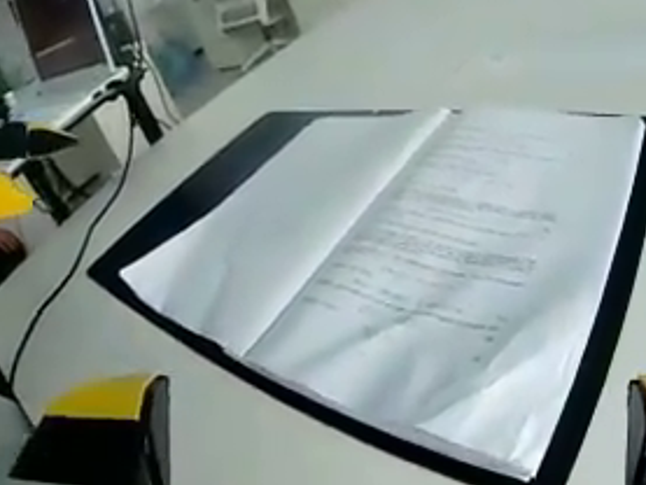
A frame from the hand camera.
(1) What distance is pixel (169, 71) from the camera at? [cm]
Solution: 383.5 centimeters
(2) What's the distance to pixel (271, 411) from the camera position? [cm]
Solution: 27.6 centimeters
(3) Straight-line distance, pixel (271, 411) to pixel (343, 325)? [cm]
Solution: 6.8 centimeters
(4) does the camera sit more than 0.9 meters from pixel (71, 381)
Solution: no
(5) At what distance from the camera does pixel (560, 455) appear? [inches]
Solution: 7.4 inches
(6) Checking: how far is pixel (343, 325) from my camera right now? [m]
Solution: 0.293 meters
